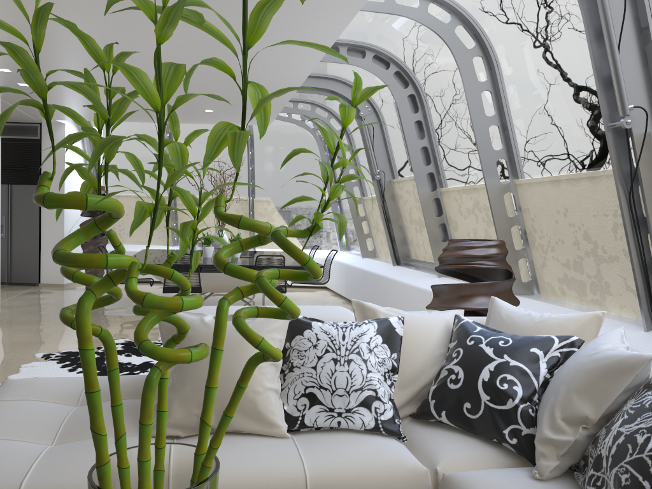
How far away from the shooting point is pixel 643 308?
343cm

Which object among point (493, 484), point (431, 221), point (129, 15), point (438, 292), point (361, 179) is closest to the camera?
point (493, 484)

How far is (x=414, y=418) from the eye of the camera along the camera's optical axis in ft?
8.04

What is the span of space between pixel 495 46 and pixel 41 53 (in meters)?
4.31

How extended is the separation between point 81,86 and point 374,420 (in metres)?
1.82

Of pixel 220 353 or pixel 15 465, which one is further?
pixel 15 465

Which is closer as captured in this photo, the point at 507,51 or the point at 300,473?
the point at 300,473

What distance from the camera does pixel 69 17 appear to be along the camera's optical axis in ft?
14.8

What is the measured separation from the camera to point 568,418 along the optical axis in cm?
192

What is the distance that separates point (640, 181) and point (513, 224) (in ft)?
5.37

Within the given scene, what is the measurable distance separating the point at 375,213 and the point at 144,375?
20.6 feet

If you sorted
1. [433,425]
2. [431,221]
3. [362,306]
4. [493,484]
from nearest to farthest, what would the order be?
[493,484], [433,425], [362,306], [431,221]

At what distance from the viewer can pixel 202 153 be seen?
430 inches

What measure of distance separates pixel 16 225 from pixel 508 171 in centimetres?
876

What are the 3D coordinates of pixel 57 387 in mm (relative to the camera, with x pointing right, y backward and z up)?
(-1305, -2746, -695)

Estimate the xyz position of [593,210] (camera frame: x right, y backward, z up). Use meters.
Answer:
(1.89, -3.98, 0.24)

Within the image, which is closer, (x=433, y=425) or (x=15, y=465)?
(x=15, y=465)

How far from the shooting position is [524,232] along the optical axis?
16.2 feet

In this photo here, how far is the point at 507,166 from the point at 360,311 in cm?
277

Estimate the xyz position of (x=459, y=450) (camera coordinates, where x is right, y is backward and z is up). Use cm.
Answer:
(51, -215, -79)

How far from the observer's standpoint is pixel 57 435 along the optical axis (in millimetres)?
2239

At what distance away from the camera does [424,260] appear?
7.43 meters

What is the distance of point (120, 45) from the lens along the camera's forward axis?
5.24 meters
